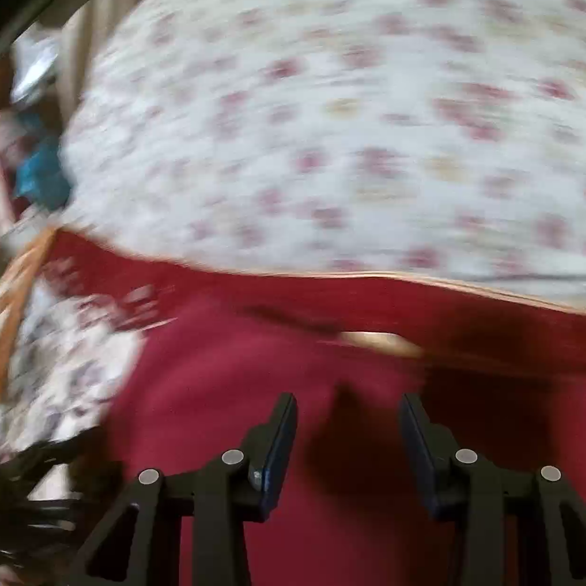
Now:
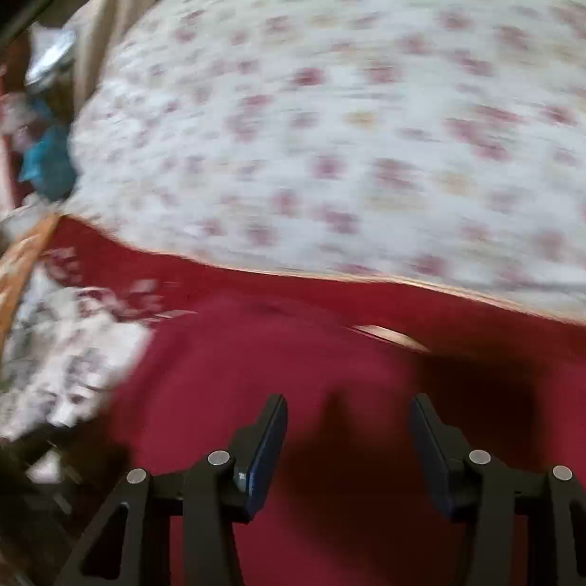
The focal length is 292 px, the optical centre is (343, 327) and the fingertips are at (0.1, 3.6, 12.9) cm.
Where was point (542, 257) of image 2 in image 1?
[544, 245]
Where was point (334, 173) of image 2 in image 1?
[318, 166]
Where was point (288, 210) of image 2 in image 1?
[274, 208]
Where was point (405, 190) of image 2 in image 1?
[393, 179]
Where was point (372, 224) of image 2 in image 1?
[360, 218]
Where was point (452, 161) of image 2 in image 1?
[441, 145]
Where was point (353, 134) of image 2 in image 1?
[335, 124]
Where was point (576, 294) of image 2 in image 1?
[583, 284]
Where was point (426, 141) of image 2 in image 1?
[412, 125]
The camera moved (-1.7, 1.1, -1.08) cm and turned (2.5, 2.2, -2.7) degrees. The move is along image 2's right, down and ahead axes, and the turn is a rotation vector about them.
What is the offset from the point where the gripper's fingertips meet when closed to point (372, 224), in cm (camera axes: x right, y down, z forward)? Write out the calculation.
Match in image 1: (360, 218)
Lens distortion: small
With the camera's turn undone = (360, 218) rotated by (-2.5, -2.2, 2.7) degrees = (353, 233)
Shift in x = 353 - 372 = -19 px
Pixels from centre = 353 - 343 = 10 px
Depth = (focal length * move right - pixels from centre * move ahead) / shift = (292 * (-1.7) - 10 * (-1.08)) / (-19) = (-496.4 - (-10.8)) / (-19) = -485.6 / (-19) = 25.6 cm
Right of the camera: about 2.7 cm
Down from the camera: about -9.5 cm
From the fingertips = (right, down, depth) - fingertips = (2.7, -9.5, 25.6) - (0.1, 3.6, 12.9) = (2.6, -13.1, 12.7) cm
If I closed now, would that point be between the fingertips? no
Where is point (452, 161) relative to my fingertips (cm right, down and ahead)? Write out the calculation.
Match in image 1: (441, 145)
Lens distortion: large, but it has little effect on this depth
With the camera's turn undone = (441, 145) rotated by (-2.5, -2.2, 2.7) degrees = (434, 169)
Shift in x = 434 - 452 = -18 px
Pixels from centre = 434 - 343 = 91 px
Depth = (focal length * move right - pixels from centre * move ahead) / shift = (292 * (-1.7) - 91 * (-1.08)) / (-18) = (-496.4 - (-98.28)) / (-18) = -398.12 / (-18) = 22.1 cm
Right of the camera: about 9.9 cm
Down from the camera: about -15.2 cm
From the fingertips = (right, down, depth) - fingertips = (9.9, -15.2, 22.1) - (0.1, 3.6, 12.9) = (9.8, -18.8, 9.2) cm
If I closed now, would that point be between the fingertips? no
